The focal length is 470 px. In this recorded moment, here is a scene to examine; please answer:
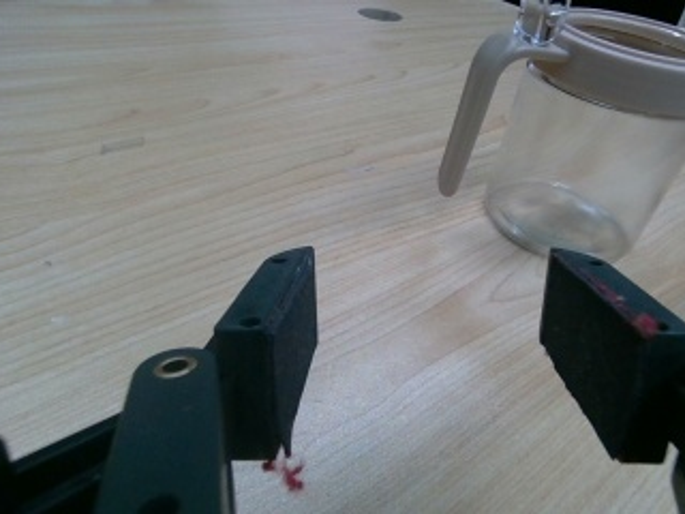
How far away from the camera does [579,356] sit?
83 millimetres

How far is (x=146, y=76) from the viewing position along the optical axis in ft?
1.07

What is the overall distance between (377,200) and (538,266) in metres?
0.09

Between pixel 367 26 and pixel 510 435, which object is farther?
pixel 367 26

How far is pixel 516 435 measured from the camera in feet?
0.47

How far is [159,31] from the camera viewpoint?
39.6cm

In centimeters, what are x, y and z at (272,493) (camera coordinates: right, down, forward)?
(-1.9, 6.4, 12.8)

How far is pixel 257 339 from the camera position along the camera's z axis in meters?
0.07

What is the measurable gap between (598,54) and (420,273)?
0.348 feet

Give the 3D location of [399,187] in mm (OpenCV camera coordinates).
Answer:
(31, -37, 248)

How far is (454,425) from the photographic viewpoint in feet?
0.48

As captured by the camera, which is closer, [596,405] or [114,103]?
[596,405]

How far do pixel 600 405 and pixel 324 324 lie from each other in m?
0.11

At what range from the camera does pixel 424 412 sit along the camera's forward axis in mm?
148

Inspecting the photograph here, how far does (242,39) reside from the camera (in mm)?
401

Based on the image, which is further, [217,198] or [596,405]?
[217,198]

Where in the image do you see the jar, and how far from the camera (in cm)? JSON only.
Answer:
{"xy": [600, 138], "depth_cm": 17.3}

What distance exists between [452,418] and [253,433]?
91mm
